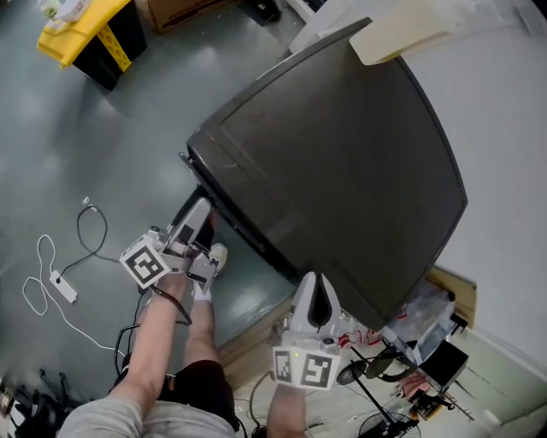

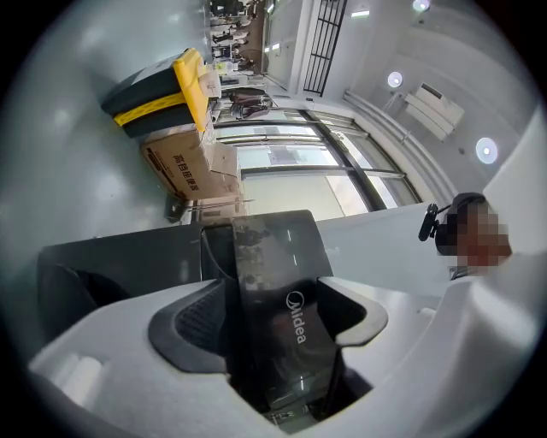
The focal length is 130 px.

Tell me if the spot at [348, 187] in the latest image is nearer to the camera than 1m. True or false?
False

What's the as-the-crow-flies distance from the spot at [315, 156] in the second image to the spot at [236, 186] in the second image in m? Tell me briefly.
Just about 1.60m.

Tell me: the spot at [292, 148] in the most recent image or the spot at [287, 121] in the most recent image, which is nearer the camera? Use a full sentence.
The spot at [292, 148] in the most recent image is closest.

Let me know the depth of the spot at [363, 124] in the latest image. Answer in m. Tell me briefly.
3.16m from the camera.

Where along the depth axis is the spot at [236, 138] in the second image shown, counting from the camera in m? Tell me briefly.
Roughly 2.01m.

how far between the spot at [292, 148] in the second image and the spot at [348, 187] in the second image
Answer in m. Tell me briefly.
Roughly 1.14m.

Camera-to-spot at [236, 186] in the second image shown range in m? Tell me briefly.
Looks like 1.16m.

